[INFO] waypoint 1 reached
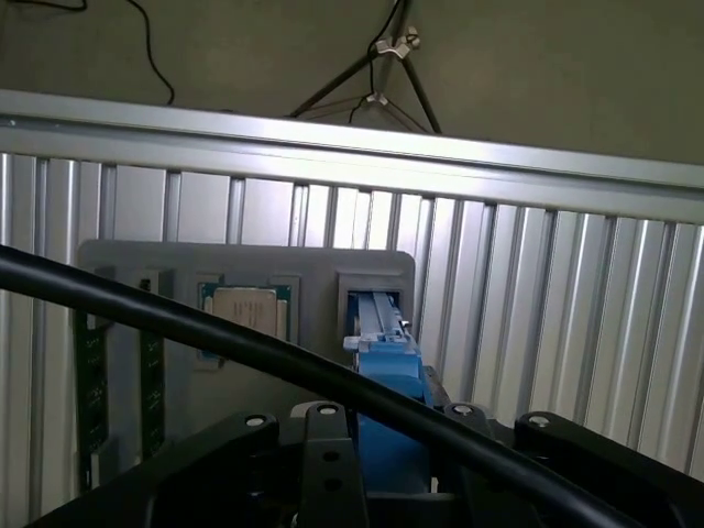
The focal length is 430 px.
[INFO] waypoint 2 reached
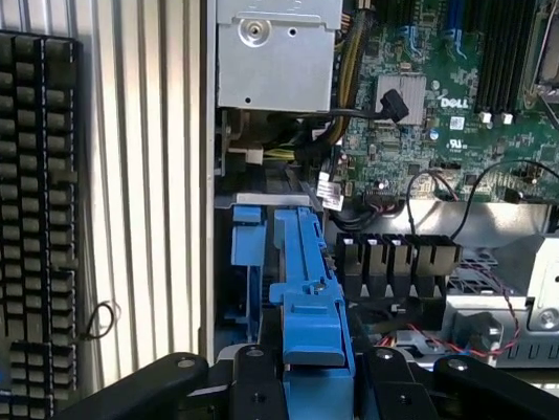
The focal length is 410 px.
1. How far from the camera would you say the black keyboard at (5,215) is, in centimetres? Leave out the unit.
36.8
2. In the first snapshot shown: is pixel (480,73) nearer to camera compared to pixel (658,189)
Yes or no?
no
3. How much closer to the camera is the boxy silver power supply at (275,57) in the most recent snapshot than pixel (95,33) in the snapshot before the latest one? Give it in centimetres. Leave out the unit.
81.4
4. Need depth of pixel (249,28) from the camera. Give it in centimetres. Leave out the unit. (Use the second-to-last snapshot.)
105.8
